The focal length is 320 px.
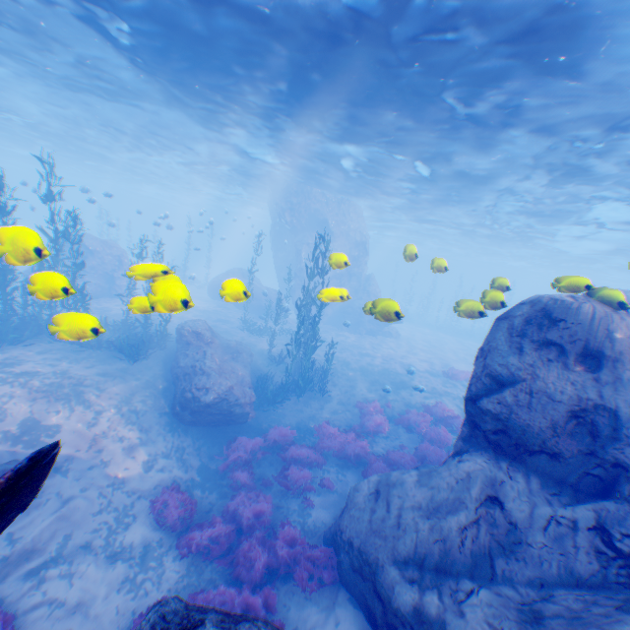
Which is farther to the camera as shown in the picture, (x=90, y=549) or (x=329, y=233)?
(x=329, y=233)

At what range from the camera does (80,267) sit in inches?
579

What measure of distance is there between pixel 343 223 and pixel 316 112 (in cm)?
1771

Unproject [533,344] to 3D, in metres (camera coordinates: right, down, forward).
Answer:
(4.84, 0.64, 6.99)

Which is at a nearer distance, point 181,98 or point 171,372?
point 171,372

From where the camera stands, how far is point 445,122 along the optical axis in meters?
13.1

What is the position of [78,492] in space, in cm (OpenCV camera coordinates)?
(-654, 491, 870)

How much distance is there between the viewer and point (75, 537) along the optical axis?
307 inches

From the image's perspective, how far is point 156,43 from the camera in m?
11.6

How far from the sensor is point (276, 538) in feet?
30.1

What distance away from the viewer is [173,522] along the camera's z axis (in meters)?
9.12

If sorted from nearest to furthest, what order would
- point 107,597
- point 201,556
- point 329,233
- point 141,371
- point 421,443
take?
1. point 107,597
2. point 201,556
3. point 421,443
4. point 141,371
5. point 329,233

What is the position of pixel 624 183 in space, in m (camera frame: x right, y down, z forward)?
(15.13, -6.42, 15.40)

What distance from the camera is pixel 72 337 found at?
5.23 m

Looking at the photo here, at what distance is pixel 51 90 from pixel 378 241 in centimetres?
5777

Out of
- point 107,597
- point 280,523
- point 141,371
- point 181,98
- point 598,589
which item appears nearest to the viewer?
point 598,589

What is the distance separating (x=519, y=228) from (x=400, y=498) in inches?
1203

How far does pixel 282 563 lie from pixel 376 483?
325cm

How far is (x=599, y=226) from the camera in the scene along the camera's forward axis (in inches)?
928

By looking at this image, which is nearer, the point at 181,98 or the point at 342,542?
the point at 342,542

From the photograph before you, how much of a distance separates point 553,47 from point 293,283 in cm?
2363

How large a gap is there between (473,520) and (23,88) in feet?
98.7

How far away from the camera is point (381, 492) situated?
25.9ft
